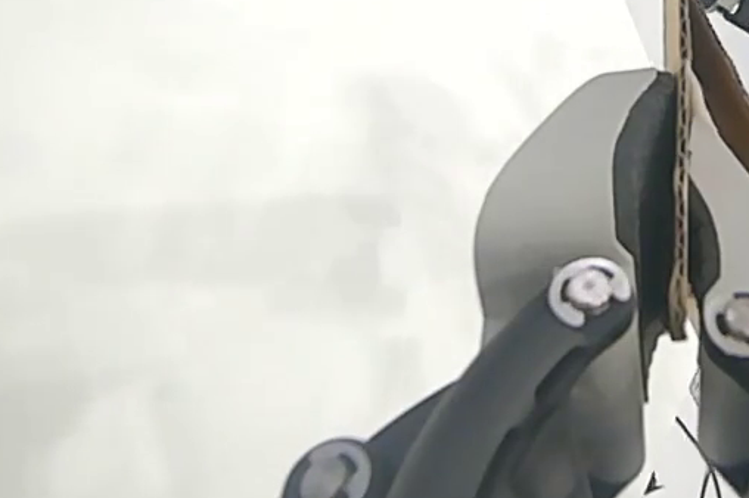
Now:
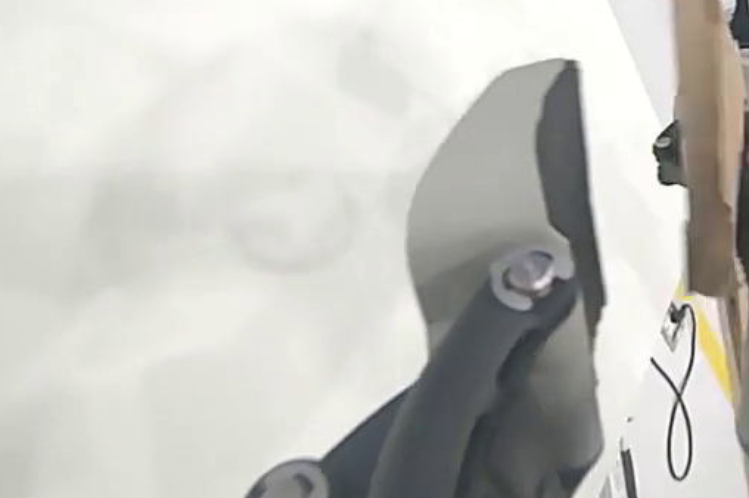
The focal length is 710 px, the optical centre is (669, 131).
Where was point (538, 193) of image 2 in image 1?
moved
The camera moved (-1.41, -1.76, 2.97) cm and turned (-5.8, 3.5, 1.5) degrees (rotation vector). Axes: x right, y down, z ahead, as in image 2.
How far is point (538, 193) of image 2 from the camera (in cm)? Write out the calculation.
Same point in image 1: it moved, so can't triangulate
Estimated depth ~ 10.3 cm
